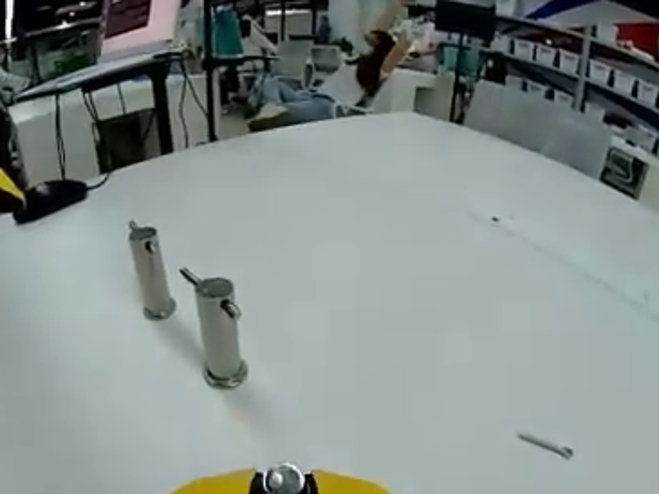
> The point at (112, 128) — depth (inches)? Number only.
81.2
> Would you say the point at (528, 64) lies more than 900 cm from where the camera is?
no
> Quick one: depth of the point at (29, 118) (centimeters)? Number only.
136.9
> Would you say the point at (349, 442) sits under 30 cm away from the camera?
yes
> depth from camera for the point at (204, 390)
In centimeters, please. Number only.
19.8
